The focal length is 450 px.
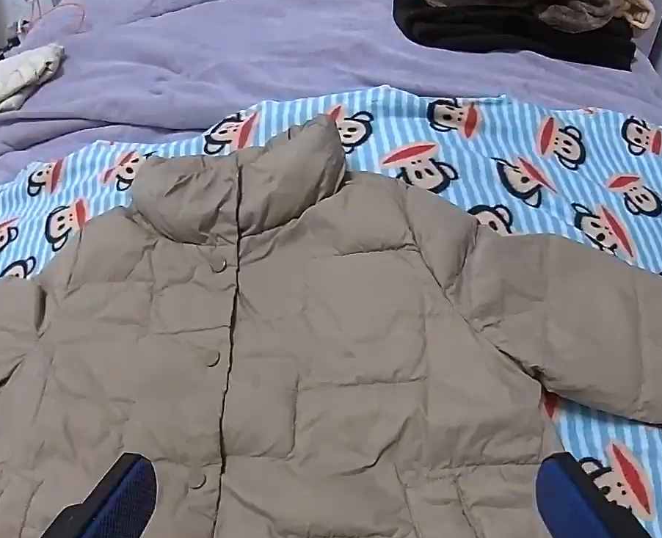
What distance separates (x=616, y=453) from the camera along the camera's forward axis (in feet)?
0.987

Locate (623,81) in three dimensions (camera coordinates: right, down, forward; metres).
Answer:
(0.496, -0.345, 0.620)

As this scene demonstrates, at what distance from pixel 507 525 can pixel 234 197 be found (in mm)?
368

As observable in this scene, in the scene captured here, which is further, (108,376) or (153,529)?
(108,376)

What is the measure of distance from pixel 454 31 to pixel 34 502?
0.836m

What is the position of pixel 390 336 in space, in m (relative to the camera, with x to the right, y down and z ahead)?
(0.047, 0.053, 0.352)

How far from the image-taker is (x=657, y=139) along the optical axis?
1.651 ft

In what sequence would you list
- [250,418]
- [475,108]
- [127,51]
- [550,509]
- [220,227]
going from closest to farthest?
[550,509], [250,418], [220,227], [475,108], [127,51]

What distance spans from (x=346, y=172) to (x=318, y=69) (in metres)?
0.291

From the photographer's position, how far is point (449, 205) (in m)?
0.435

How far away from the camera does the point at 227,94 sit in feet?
2.072

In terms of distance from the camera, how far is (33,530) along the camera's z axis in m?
0.267

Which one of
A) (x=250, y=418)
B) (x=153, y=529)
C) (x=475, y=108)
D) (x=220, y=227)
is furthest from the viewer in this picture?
(x=475, y=108)

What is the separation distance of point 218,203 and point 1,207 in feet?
1.377

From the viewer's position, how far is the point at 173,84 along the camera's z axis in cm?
67.6

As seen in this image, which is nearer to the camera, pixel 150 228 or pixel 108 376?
pixel 108 376

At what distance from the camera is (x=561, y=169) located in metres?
0.500

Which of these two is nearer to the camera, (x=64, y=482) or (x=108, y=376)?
(x=64, y=482)

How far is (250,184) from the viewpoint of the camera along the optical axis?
43.4 cm

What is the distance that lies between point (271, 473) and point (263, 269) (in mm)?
190

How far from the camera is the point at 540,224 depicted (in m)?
0.448

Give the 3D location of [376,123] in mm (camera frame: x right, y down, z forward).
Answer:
(56, -183, 547)

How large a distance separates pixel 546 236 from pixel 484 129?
201 millimetres
